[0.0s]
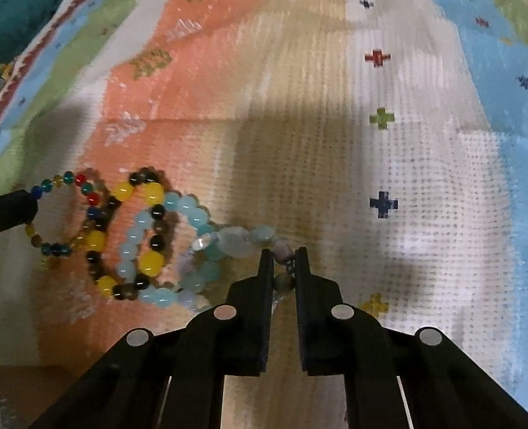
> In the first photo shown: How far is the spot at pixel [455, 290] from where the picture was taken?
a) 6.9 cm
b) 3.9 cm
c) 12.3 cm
c
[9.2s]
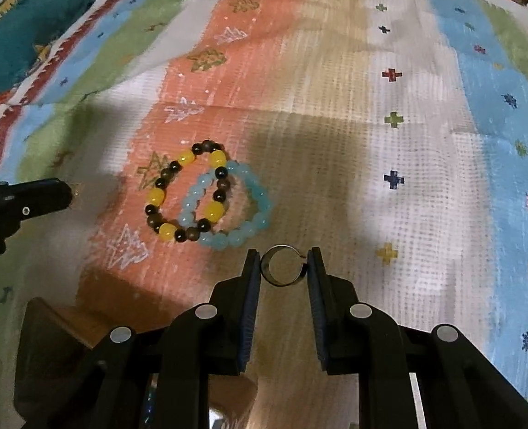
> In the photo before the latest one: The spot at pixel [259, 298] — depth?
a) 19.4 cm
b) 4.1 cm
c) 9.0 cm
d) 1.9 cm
c
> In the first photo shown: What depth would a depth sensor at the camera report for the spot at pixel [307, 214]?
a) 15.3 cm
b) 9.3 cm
a
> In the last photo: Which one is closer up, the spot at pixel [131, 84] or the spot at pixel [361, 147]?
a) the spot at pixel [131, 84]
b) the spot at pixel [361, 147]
b
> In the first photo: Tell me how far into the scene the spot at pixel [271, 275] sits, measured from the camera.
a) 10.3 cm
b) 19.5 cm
a
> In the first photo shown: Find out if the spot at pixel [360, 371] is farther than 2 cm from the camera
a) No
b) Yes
b
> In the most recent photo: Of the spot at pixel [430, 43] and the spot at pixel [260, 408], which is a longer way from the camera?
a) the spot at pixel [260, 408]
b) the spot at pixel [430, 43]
b
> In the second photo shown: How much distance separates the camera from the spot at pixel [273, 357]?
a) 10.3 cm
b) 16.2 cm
b
